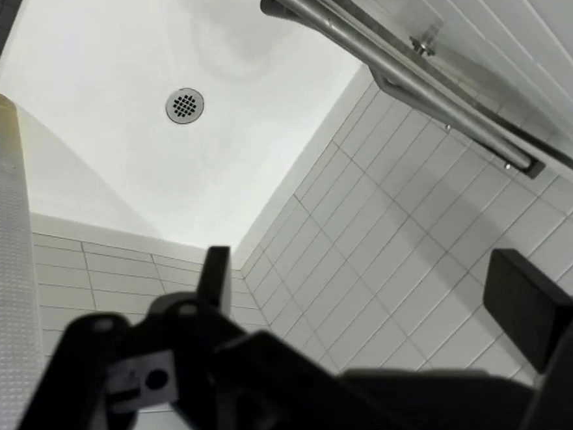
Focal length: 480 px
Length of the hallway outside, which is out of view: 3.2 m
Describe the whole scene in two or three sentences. The camera looks down into a shower with a smooth white floor and a round drain. Pale rectangular tiles cover the walls, and metal bars run across the upper right. Dark, blurry gripper parts fill much of the bottom edge.
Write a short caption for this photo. Robot gripper above a tiled shower
Looking at this photo, would you say pixel [213, 241] is nearer to the camera than the white shower floor seen at [116, 111]? nope
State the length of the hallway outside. 3.2 m
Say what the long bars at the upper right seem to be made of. Metal
